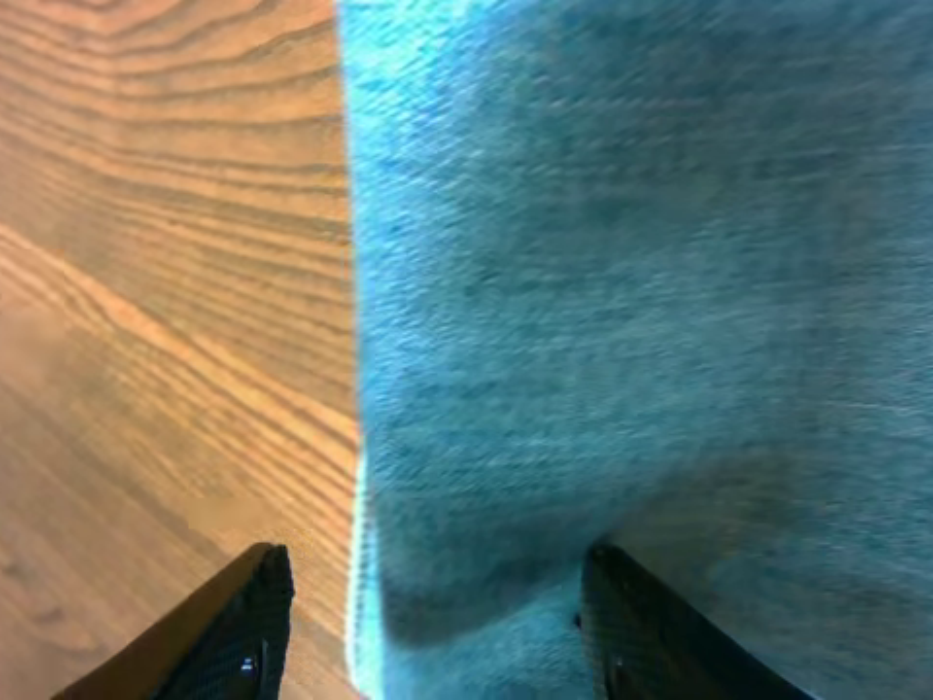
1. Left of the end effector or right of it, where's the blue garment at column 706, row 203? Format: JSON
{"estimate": "right"}
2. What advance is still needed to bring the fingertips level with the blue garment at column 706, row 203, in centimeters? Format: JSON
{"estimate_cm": 6.0}
